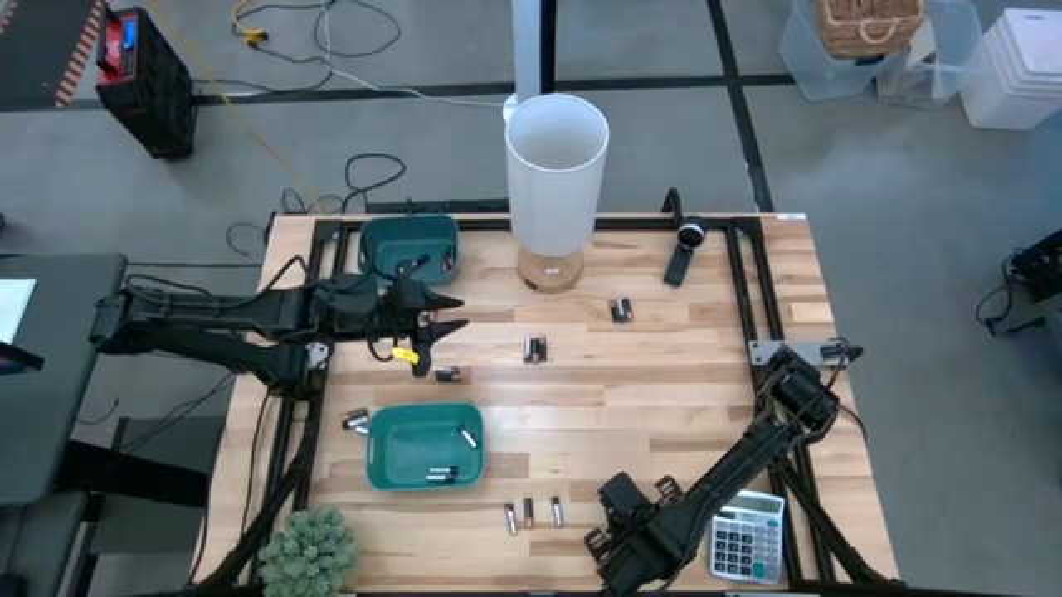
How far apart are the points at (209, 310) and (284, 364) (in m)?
0.212
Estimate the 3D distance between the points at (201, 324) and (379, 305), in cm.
23.2
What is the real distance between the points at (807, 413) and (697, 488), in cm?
16.6
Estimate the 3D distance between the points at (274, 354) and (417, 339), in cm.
29.0
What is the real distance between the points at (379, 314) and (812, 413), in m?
0.590
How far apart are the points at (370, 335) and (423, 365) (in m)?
0.092
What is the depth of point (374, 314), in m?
0.758
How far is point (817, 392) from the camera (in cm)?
66.8
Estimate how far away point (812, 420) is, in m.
0.657
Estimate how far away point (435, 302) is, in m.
0.831
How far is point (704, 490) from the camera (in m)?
0.673
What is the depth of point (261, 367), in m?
0.876
